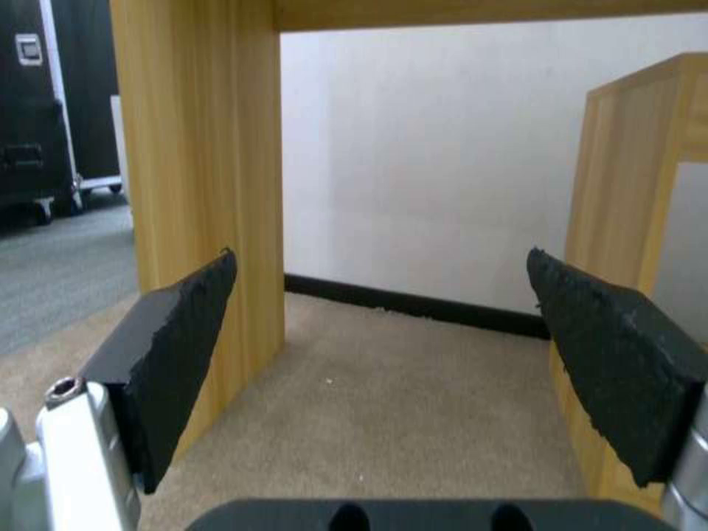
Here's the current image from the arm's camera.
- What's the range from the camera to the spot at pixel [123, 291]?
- 1205mm
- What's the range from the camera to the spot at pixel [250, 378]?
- 791mm
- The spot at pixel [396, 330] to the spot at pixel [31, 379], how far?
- 851mm
